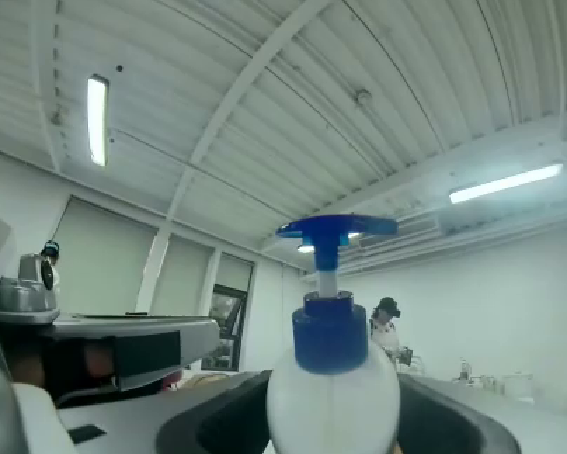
[INFO] the surface at <423, 364> → the surface at <459, 146> length: 284 centimeters
[INFO] the surface at <264, 190> depth from viewpoint: 282 centimeters
[INFO] measured depth of the surface at <489, 197>: 187 centimeters
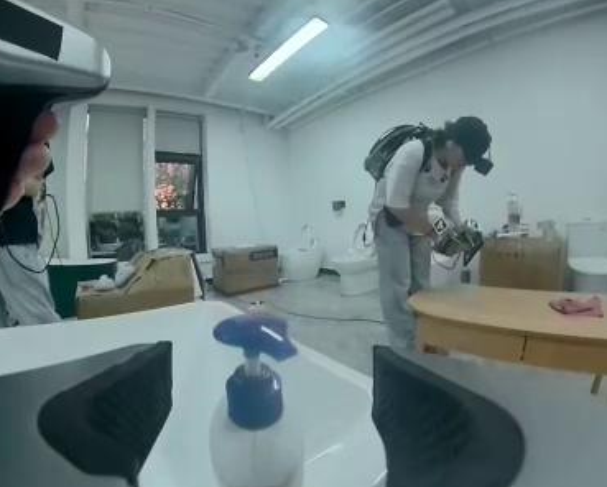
[INFO] the surface at <143, 222> → the surface at <71, 122> length: 161 centimeters
[INFO] the surface at <61, 185> depth from viewpoint: 216 centimeters
[INFO] measured depth of the surface at <71, 122>: 205 centimeters
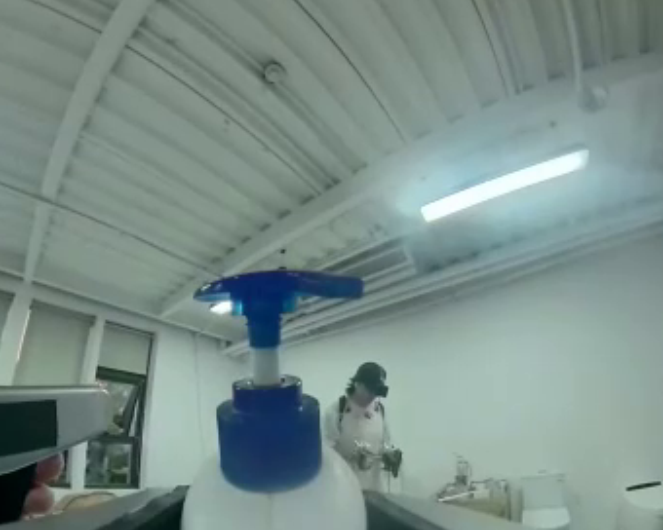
[INFO] the surface at <463, 112> → the surface at <517, 281> length: 173 centimeters
[INFO] the surface at <496, 283> depth from viewpoint: 282 centimeters
[INFO] measured depth of the surface at <65, 160>: 143 centimeters
